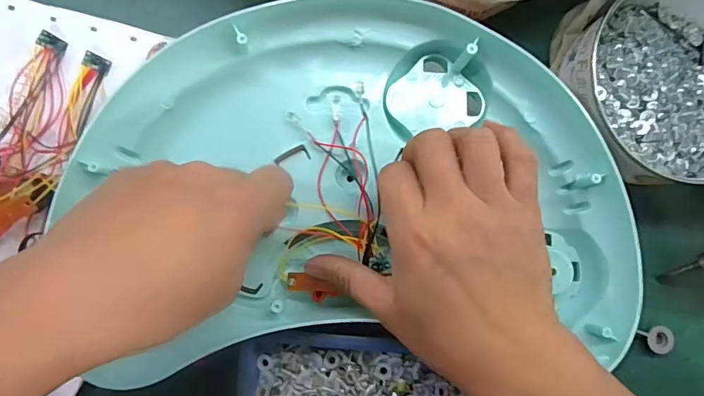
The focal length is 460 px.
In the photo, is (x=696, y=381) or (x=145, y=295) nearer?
(x=145, y=295)

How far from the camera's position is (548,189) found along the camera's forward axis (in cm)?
31.0

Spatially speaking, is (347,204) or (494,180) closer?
(494,180)

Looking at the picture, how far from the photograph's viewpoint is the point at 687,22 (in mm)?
343

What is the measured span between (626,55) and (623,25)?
0.90 inches

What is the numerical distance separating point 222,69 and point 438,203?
0.158 meters

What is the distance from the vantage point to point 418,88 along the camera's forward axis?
0.307 m

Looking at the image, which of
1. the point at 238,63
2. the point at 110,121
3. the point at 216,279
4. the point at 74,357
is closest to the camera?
the point at 74,357

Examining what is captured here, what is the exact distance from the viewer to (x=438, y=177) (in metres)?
0.233

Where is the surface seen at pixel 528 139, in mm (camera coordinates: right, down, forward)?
(118, -39, 309)

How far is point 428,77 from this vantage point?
12.16 inches

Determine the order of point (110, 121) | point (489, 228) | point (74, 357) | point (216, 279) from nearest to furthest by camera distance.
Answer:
point (74, 357) < point (216, 279) < point (489, 228) < point (110, 121)

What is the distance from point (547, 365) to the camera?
0.668 feet

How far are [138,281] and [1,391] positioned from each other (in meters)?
0.053

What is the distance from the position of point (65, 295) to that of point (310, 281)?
0.486ft

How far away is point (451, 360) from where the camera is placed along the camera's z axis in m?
0.216

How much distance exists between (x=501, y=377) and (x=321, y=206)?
143mm

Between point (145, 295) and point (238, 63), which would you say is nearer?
point (145, 295)

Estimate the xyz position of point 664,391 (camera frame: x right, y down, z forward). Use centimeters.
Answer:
(22.6, 14.0, 33.4)

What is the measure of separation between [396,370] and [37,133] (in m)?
0.282

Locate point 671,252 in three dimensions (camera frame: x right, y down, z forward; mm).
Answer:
(237, 40, 344)

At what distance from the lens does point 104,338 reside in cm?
16.8

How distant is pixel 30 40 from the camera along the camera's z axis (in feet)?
1.005
